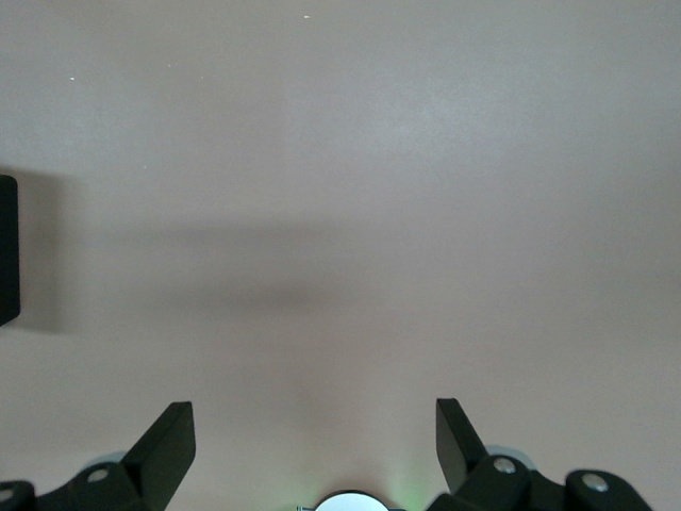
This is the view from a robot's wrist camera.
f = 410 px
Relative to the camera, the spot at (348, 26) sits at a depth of 54.9 cm.
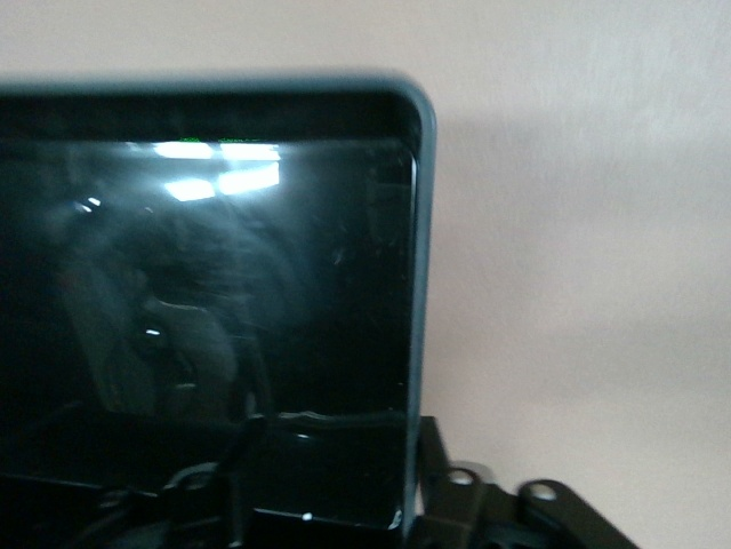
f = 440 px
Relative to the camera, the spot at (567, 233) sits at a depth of 21.4 cm.
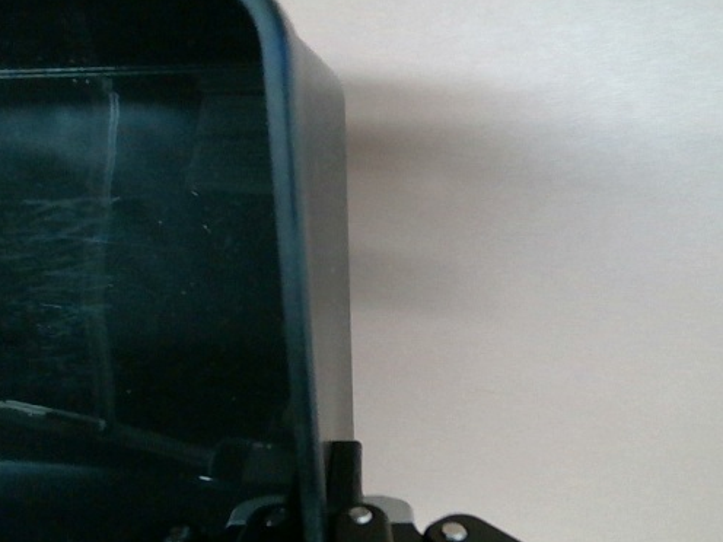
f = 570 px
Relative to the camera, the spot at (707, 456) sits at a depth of 32.3 cm.
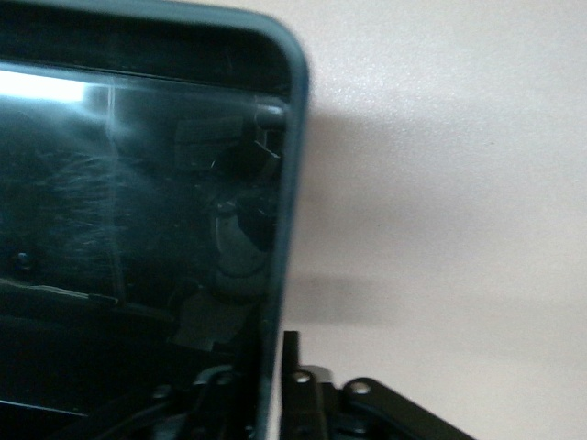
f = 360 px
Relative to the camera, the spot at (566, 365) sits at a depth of 20.8 cm.
